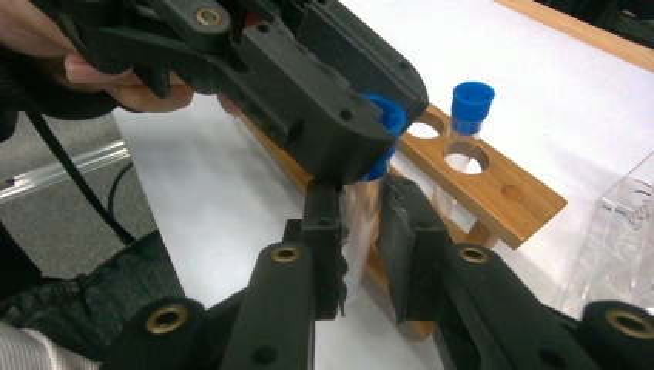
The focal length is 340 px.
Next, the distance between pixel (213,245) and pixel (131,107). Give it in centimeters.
11.7
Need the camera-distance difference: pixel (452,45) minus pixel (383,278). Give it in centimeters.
19.5
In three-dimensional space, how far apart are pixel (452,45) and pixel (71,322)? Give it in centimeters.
46.4
